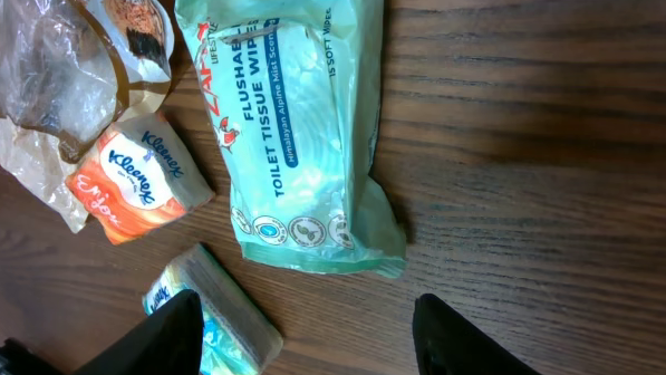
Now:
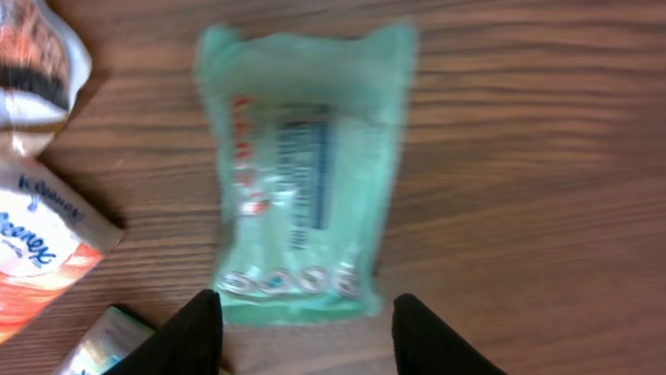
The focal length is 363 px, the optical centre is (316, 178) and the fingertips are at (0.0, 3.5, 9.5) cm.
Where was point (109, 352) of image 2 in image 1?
[182, 279]
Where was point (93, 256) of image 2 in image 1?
[178, 209]
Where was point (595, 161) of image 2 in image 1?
out of view
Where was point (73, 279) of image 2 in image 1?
[165, 220]
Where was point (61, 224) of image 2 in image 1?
[163, 177]
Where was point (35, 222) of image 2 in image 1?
[146, 170]
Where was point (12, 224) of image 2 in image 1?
[133, 167]
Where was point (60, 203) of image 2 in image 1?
[167, 160]
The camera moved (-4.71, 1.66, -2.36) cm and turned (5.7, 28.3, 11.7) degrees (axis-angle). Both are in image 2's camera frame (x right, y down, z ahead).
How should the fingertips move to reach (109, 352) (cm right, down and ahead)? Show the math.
Same point in image 1: (182, 279)
Lens distortion: small
Corrected for the turn = (182, 279) rotated by (-5.7, -28.3, -11.7) degrees = (-63, 431)
Shift in x = -63 - 109 = -172 px
Pixels from centre = -63 - 316 = -379 px
Depth = (focal length · move right - pixels from centre · move ahead) / shift = (363 · (-4.71) - (-379) · (-2.36)) / (-172) = (-1709.73 - 894.44) / (-172) = -2604.17 / (-172) = 15.1 cm
Right of the camera = (x - centre x) · depth / focal length = (109 - 316) · 15.1 / 363 = -8.6 cm
Down from the camera = (y - centre y) · depth / focal length = (352 - 178) · 15.1 / 363 = 7.2 cm
From the fingertips = (right, down, depth) - fingertips = (-8.6, 7.2, 15.1) - (0.0, 3.5, 9.5) = (-8.6, 3.7, 5.6) cm
Would the fingertips close on that exact spot? no
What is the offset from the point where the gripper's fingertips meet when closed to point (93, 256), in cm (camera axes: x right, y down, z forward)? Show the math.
Same point in image 1: (178, 209)
Lens distortion: small
Corrected for the turn = (178, 209) rotated by (-5.7, -28.3, -11.7) degrees = (-88, 332)
Shift in x = -88 - 93 = -181 px
Pixels from centre = -88 - 316 = -404 px
Depth = (focal length · move right - pixels from centre · move ahead) / shift = (363 · (-4.71) - (-404) · (-2.36)) / (-181) = (-1709.73 - 953.44) / (-181) = -2663.17 / (-181) = 14.7 cm
Right of the camera ≈ -9.2 cm
Down from the camera ≈ 3.2 cm
From the fingertips = (right, down, depth) - fingertips = (-9.2, 3.2, 14.7) - (0.0, 3.5, 9.5) = (-9.2, -0.3, 5.2) cm
Would the fingertips close on that exact spot? no
